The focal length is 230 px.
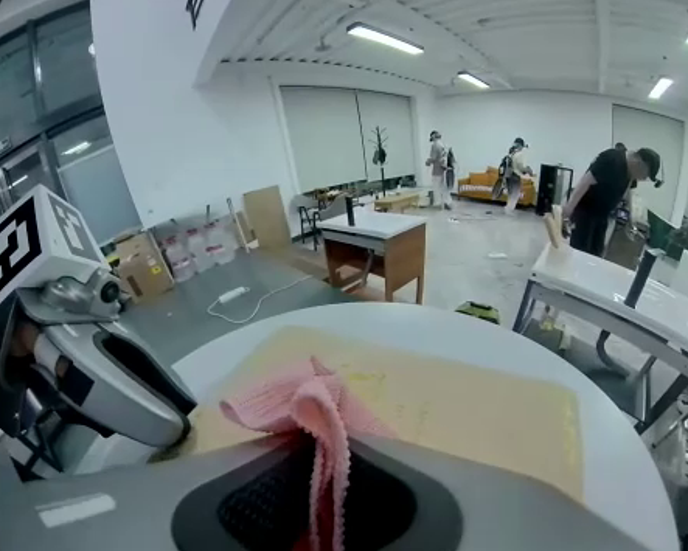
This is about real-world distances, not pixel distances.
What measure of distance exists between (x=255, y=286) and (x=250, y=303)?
302mm

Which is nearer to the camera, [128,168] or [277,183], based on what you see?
[128,168]

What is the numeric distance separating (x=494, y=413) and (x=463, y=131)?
6958 millimetres

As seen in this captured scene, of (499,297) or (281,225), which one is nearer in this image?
(499,297)

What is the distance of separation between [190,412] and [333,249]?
1.65m

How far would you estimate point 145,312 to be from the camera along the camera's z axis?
6.243 ft

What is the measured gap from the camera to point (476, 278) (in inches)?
90.26

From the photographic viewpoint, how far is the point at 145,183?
227.9cm

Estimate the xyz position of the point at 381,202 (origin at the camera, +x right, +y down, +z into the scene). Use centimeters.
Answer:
(65.1, -127.6, 407.2)

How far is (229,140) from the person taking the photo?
2875 mm

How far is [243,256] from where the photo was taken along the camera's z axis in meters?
2.85

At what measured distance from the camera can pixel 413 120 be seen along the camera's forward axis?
5.27 m

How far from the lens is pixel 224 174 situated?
2947mm

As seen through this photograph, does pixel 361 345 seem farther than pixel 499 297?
No

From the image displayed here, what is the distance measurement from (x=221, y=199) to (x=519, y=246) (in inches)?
163.56

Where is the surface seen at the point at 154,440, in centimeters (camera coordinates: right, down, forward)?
(-10.5, 8.8, 8.6)

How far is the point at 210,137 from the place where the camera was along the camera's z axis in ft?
8.85
